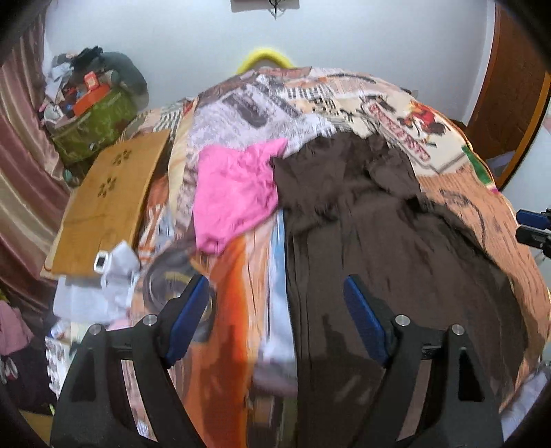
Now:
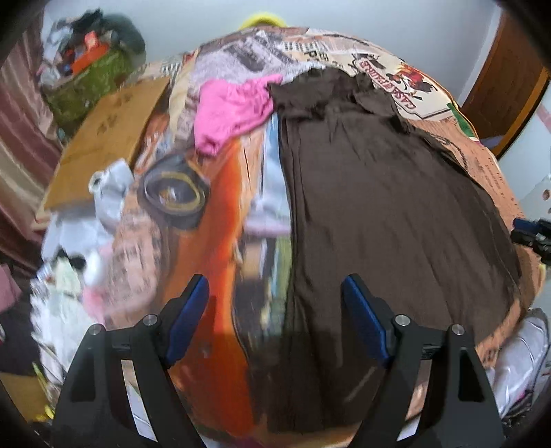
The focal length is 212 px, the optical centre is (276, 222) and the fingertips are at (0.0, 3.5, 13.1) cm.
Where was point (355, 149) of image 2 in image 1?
[369, 272]
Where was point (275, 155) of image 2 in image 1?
[281, 291]
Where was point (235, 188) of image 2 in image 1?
[242, 318]
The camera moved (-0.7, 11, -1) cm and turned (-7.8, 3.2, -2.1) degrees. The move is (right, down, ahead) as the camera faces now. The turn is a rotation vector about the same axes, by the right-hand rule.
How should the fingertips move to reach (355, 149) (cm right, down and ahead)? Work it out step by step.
Match in image 1: (369, 272)
Lens distortion: too large to triangulate
Depth ≈ 21.9 cm
Right of the camera ≈ 9.0 cm
Down from the camera ≈ -8.3 cm
Offset = (right, down, depth) - fingertips = (9.0, -8.3, 21.9) - (0.0, 3.5, 13.1) = (9.0, -11.8, 8.8) cm
Between the fingers? no
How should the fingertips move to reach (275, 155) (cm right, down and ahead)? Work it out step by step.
Match in image 1: (281, 291)
Lens distortion: small
With the camera's turn undone = (281, 291) rotated by (7.8, -3.2, 2.1) degrees = (267, 260)
Shift in y = 260 - 155 = 105 px
Pixels from centre = 260 - 222 = 38 px
Depth = (focal length * move down - pixels from centre * move ahead) / shift = (212 * 11 - 38 * (-1)) / 105 = (2332 - (-38)) / 105 = 2370 / 105 = 22.6 cm
Right of the camera ≈ -0.1 cm
Down from the camera ≈ -7.3 cm
Offset = (right, down, depth) - fingertips = (-0.1, -7.3, 22.6) - (0.0, 3.5, 13.1) = (-0.1, -10.8, 9.5) cm
Between the fingers? no
